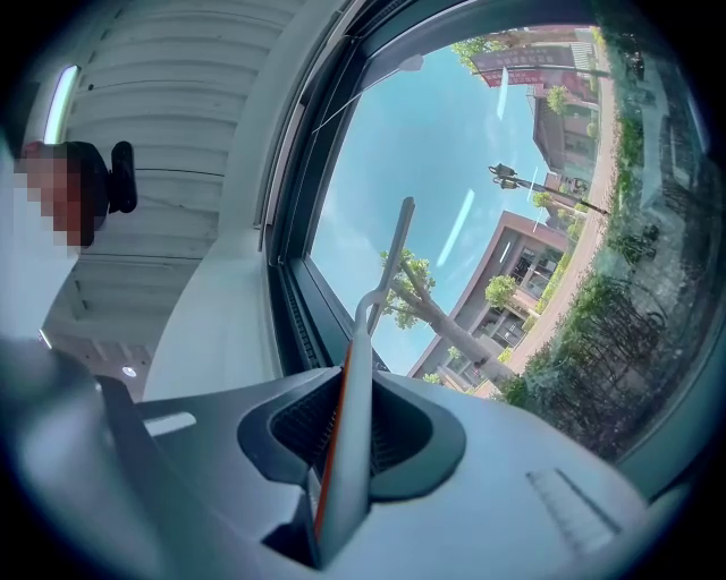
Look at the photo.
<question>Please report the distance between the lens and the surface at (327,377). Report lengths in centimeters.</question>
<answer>8.9 cm</answer>
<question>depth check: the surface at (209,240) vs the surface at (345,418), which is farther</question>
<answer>the surface at (209,240)</answer>
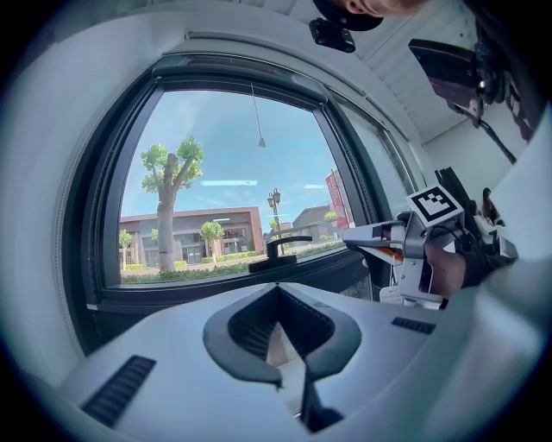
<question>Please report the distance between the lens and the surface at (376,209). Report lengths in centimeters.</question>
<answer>43.1 cm</answer>
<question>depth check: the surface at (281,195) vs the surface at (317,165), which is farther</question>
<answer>the surface at (317,165)</answer>
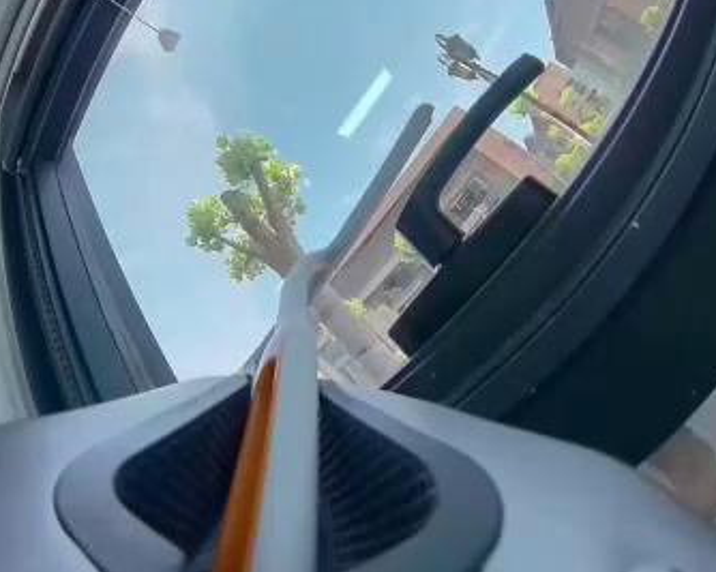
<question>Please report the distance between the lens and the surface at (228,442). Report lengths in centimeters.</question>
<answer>9.2 cm</answer>
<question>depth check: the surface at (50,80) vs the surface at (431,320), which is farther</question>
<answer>the surface at (50,80)</answer>
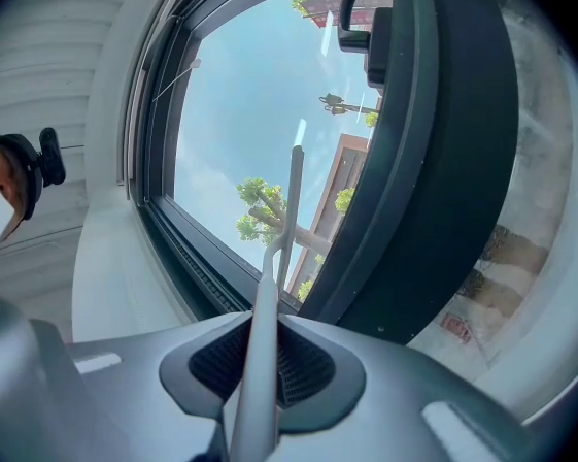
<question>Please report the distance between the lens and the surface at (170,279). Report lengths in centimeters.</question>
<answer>29.6 cm</answer>
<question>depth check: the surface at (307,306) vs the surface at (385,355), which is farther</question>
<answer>the surface at (307,306)</answer>
